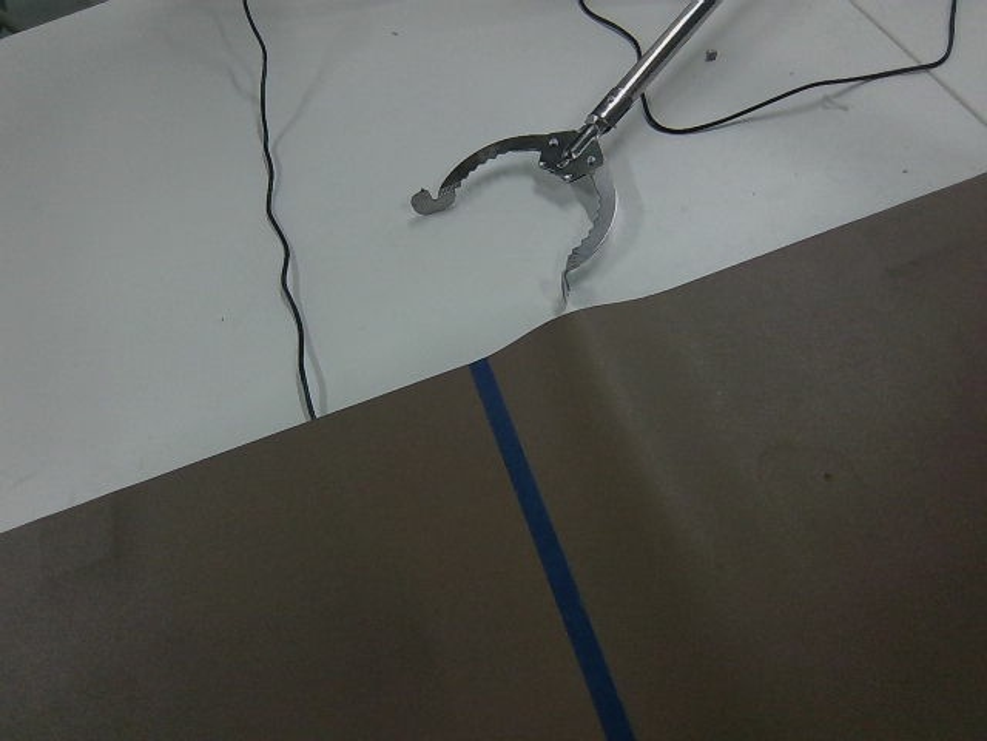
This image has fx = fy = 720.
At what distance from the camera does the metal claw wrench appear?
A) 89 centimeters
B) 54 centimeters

B) 54 centimeters

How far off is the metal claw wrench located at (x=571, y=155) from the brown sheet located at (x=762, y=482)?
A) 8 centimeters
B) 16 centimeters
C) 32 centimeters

C) 32 centimeters

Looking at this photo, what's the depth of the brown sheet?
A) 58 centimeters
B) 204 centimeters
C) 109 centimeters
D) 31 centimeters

D) 31 centimeters

